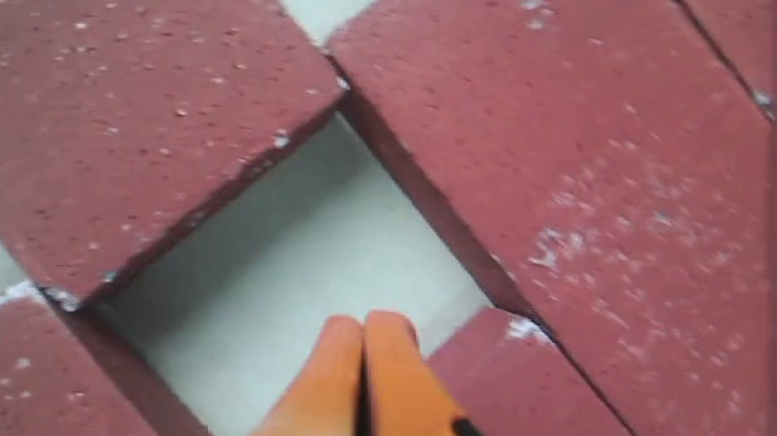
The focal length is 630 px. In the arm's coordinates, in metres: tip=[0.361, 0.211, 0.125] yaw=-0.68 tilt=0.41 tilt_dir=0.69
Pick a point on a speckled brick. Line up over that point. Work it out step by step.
Speckled brick: pixel (143, 77)
Where the gripper would land: (332, 284)
Gap right in the image ~ -0.067 m
Gap up in the image ~ 0.075 m
Image right, in the arm's axes = (cos(yaw), sin(yaw)) = (cos(-0.68), sin(-0.68)) = (0.778, -0.629)
Image up, in the arm's axes = (-sin(yaw), cos(yaw)) = (0.629, 0.778)
Move = gap right * image right + gap up * image up = -0.067 * (0.778, -0.629) + 0.075 * (0.629, 0.778) = (-0.005, 0.100) m
New position = tip + move = (0.361, 0.211) + (-0.005, 0.100) = (0.356, 0.311) m
Distance to move = sqrt((-0.005)**2 + 0.100**2) = 0.100 m
Lined up already (within 0.02 m)? 0.100 >= 0.02, so no
